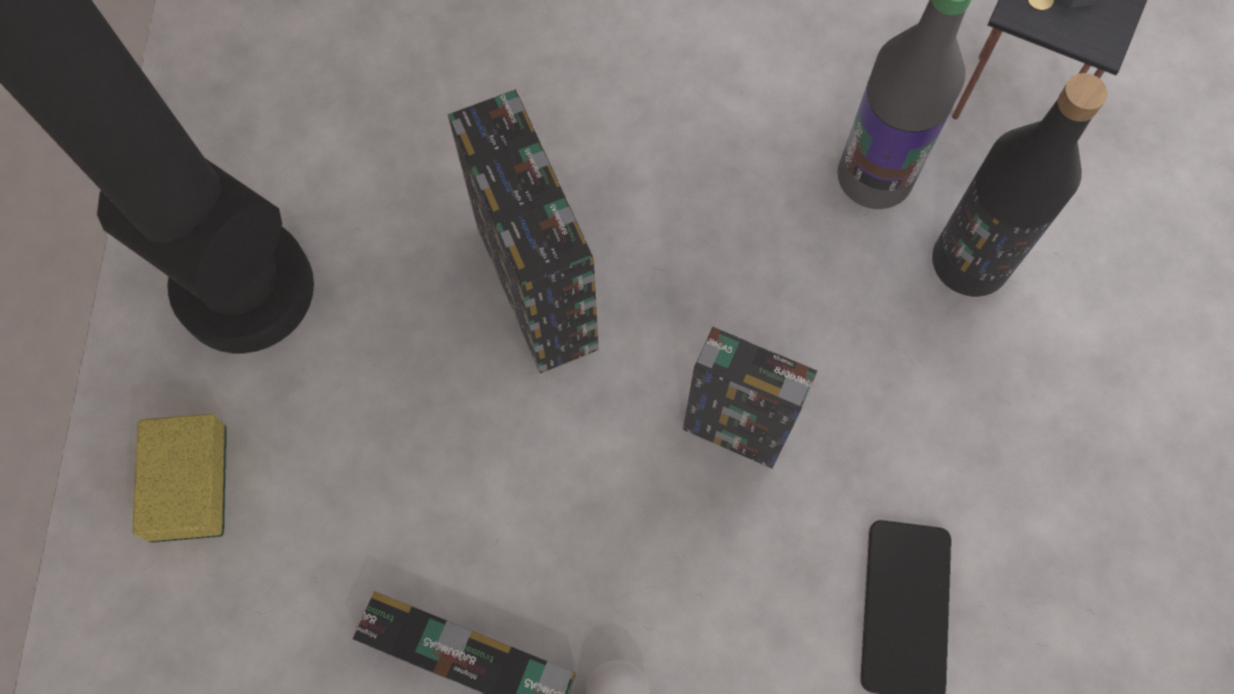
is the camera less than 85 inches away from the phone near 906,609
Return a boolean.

True

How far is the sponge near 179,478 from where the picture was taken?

The estimated depth of the sponge near 179,478 from the camera is 40.8 inches.

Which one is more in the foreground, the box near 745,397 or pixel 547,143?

When the box near 745,397 and pixel 547,143 are compared by distance to the camera, the closer is the box near 745,397.

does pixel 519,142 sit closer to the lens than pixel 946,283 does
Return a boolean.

True

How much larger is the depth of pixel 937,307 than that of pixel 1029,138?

In this image, pixel 937,307 is behind pixel 1029,138 by roughly 7.9 inches.

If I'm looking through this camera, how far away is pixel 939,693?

The scene depth at pixel 939,693 is 39.5 inches.

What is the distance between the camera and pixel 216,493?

The picture puts pixel 216,493 at a depth of 41.2 inches.

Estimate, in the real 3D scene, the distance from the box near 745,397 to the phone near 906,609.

Going straight from the box near 745,397 to the phone near 906,609 covers 10.1 inches.

